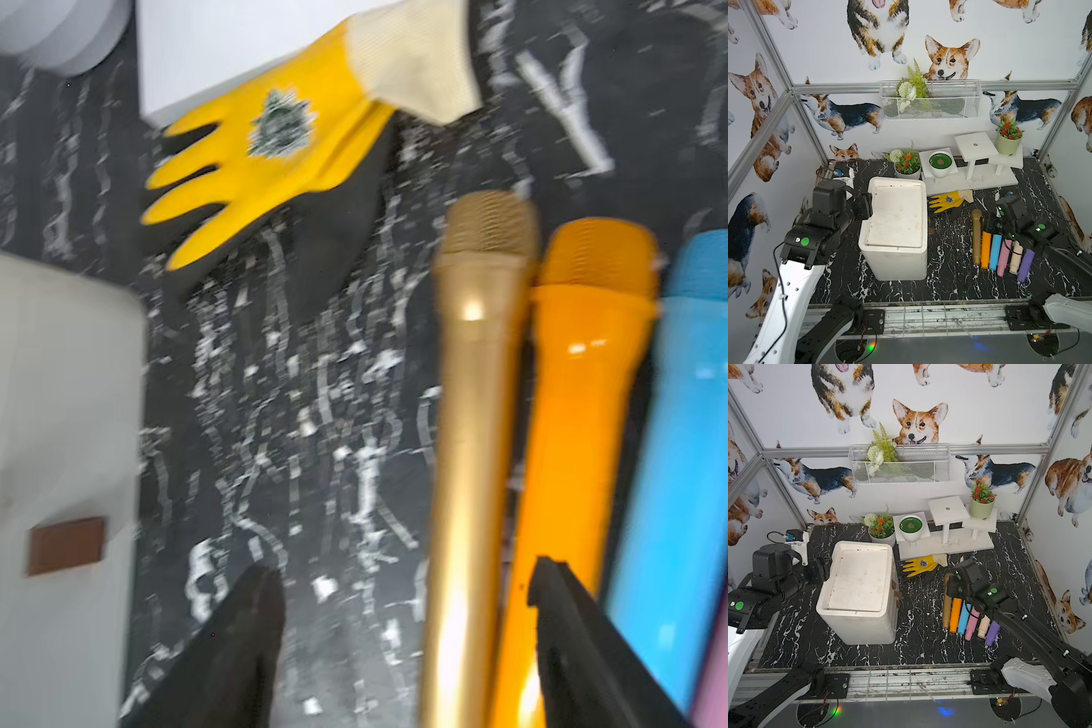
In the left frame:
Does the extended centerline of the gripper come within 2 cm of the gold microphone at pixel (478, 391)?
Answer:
no
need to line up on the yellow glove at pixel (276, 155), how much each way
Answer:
7.7 cm to the left and 2.8 cm up
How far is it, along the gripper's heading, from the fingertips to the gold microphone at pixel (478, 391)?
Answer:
approximately 11.6 cm
